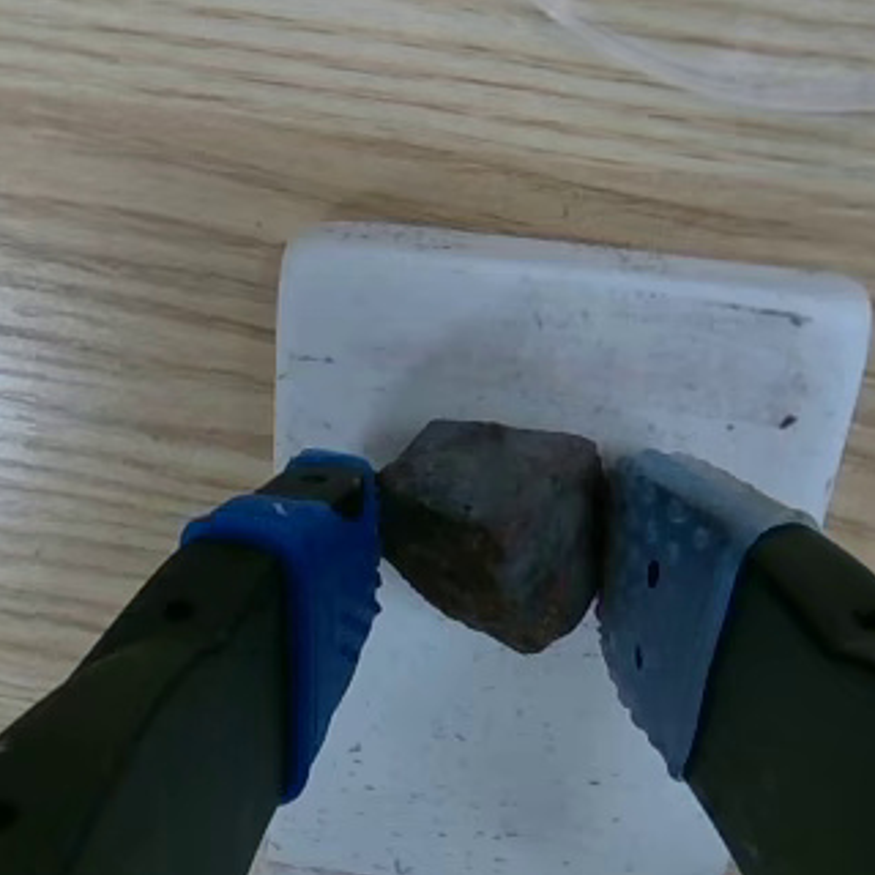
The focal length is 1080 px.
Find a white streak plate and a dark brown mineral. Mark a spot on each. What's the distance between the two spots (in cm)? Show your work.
White streak plate: pixel (550, 397), depth: about 11.7 cm
Dark brown mineral: pixel (493, 529), depth: about 12.7 cm
Offset across the image: about 1.5 cm
Depth offset = 12.7 - 11.7 = 1.0 cm
Straight-line distance = sqrt(offset across the image^2 + depth offset^2) = sqrt(1.5^2 + 1.0^2) = 1.8 cm
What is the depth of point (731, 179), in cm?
11.6
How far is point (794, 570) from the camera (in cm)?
10.6
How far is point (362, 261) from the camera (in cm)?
11.5
